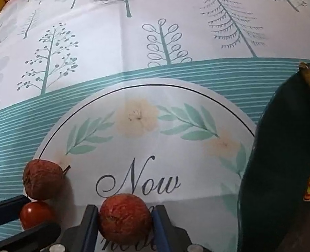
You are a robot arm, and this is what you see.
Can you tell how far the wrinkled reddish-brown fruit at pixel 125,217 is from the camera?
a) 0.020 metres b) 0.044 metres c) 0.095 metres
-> c
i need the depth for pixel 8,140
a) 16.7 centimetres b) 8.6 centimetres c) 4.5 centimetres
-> a
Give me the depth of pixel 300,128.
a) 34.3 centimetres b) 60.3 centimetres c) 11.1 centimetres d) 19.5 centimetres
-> c
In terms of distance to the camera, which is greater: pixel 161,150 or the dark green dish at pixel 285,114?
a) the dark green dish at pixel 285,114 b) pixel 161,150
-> b
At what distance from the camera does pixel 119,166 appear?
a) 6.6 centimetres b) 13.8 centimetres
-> b
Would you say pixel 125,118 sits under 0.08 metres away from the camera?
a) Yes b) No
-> b
